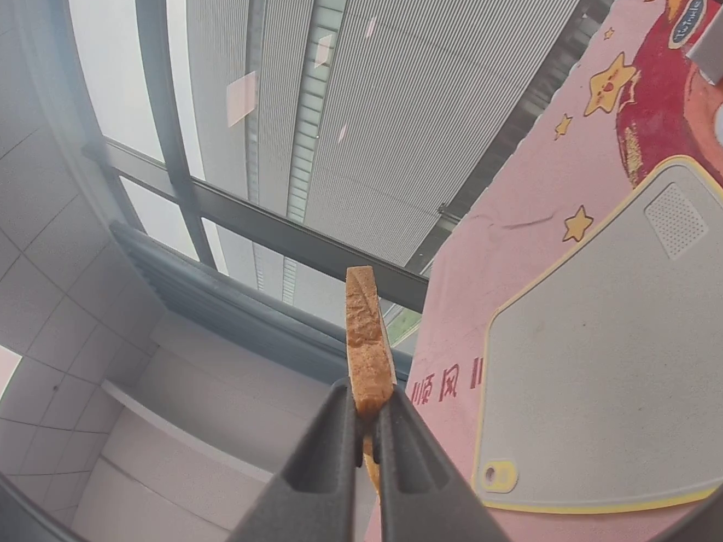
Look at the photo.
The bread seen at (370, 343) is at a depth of 91 mm.
